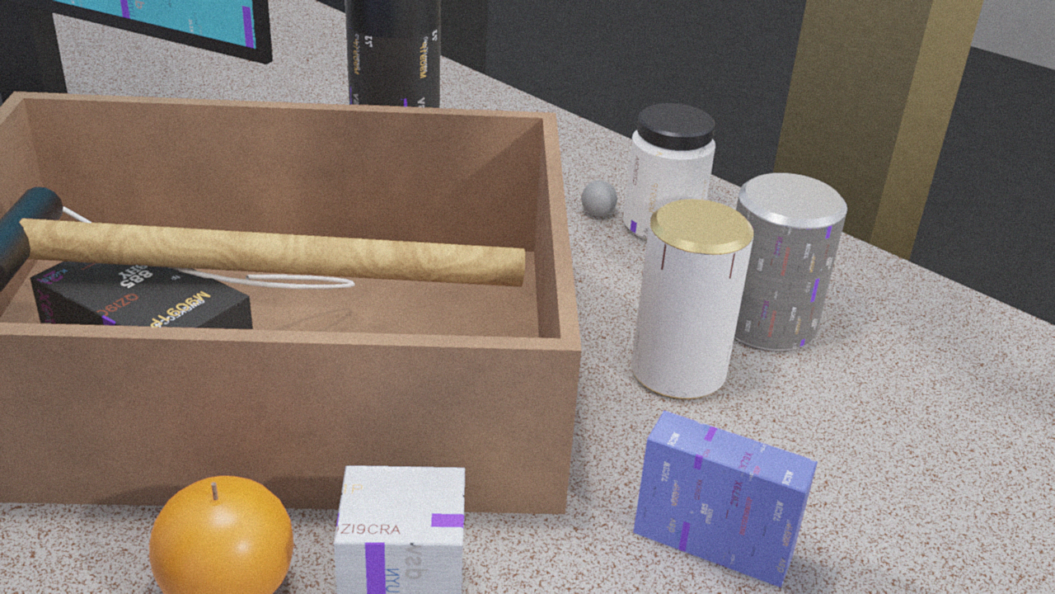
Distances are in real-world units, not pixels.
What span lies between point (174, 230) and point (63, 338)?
12.6 centimetres

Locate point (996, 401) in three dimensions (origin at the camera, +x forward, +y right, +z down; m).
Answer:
(0.763, 0.324, 0.072)

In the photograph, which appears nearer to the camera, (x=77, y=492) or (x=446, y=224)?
(x=77, y=492)

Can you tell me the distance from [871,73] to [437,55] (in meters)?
1.12

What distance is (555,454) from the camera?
0.62 meters

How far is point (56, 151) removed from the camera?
32.66 inches

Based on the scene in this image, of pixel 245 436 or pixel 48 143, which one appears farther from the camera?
pixel 48 143

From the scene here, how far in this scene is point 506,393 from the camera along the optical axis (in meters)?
0.60

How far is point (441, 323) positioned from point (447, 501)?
25.5 centimetres

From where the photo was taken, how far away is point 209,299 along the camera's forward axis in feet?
2.22

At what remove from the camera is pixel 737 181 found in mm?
2448

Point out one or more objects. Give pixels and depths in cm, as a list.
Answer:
- hammer (240, 250): 67.8 cm
- jar (668, 161): 86.7 cm

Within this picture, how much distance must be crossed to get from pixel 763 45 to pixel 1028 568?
8.843 feet

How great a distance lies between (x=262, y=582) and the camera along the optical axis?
552 mm

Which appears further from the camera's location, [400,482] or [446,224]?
[446,224]

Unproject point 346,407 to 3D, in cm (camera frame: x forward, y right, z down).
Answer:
(60.2, -9.9, 6.0)

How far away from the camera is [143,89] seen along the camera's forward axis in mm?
1115

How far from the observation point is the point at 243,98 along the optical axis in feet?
3.64
